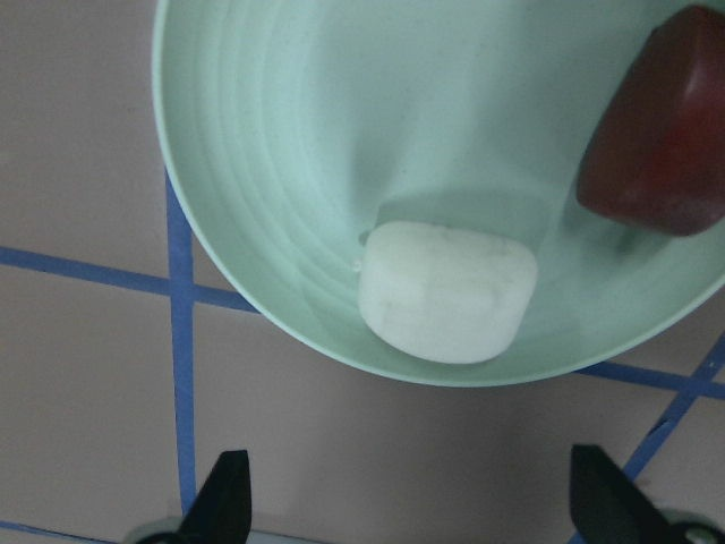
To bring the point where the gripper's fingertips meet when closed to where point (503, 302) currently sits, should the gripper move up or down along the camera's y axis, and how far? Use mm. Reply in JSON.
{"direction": "up", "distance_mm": 48}

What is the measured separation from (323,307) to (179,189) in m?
0.072

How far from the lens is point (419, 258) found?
0.176 metres

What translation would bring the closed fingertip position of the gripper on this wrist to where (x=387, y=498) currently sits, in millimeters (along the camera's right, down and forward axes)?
(1, 74, 148)

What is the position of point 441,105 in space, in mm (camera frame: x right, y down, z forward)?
(25, -56, 175)

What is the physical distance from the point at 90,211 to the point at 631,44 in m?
0.205

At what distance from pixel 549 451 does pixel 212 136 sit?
225 millimetres

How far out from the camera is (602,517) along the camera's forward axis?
0.415 ft

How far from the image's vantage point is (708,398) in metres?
0.245

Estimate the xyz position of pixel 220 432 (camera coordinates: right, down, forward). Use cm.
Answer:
(-7.9, 8.6, 28.5)

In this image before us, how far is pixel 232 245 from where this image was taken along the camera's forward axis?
19.1cm

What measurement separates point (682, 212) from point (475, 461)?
18.2cm

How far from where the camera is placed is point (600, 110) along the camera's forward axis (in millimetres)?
171

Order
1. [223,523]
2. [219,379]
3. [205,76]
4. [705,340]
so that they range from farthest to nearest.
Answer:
[219,379]
[705,340]
[205,76]
[223,523]

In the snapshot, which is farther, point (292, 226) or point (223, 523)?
point (292, 226)

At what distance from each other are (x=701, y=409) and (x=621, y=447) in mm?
42

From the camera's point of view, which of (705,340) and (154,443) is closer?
(705,340)

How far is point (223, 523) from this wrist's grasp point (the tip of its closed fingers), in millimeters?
60

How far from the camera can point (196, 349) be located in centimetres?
25.2

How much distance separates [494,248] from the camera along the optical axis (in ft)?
0.609

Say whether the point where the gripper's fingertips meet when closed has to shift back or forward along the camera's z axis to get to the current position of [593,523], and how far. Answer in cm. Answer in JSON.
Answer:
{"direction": "back", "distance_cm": 2.9}

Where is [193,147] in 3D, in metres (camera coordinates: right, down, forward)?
(-0.056, -0.041, 0.172)

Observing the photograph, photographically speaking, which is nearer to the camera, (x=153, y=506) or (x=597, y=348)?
(x=597, y=348)

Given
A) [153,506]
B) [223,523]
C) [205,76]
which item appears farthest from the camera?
[153,506]

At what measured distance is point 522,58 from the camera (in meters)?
0.165

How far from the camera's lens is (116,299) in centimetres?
23.9

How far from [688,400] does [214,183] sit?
233 millimetres
